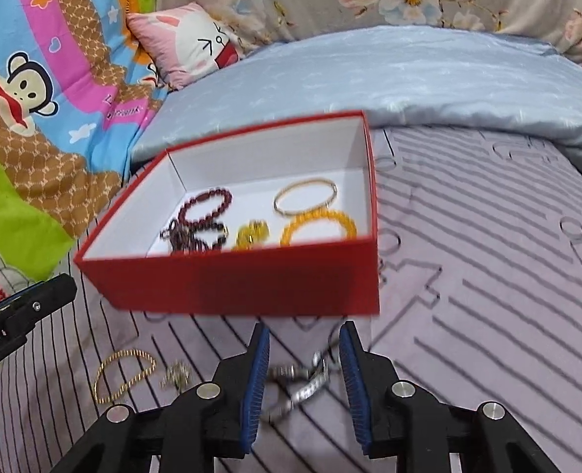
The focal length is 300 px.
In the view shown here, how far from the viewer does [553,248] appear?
172mm

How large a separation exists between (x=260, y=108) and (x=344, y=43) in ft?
2.044

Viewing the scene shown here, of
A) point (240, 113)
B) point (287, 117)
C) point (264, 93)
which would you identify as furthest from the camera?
point (264, 93)

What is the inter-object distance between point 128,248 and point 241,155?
0.153 meters

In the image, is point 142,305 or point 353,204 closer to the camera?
point 142,305

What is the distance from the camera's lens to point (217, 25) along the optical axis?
36.65 inches

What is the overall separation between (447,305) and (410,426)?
133 mm

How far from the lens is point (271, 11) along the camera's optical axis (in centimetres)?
90.8

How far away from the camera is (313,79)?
0.528m

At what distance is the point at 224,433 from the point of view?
6.2 cm

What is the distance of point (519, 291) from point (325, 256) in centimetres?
13.8

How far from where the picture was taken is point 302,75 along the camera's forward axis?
56.9 centimetres

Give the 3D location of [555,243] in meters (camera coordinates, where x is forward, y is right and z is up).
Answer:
(0.174, 0.210, 0.000)

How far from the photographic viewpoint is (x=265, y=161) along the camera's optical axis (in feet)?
1.056

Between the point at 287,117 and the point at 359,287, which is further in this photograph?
the point at 287,117

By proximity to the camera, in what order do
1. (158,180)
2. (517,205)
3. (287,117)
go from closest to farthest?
(517,205)
(158,180)
(287,117)

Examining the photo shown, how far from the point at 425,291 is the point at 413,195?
0.108 m

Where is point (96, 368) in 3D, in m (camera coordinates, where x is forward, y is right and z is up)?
(0.197, -0.163, -0.105)

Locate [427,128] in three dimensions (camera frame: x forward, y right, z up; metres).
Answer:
(0.351, 0.176, 0.144)

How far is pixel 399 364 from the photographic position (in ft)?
0.502

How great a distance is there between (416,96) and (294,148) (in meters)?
0.200

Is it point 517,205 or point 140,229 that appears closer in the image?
point 517,205

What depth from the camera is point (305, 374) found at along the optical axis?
0.497ft
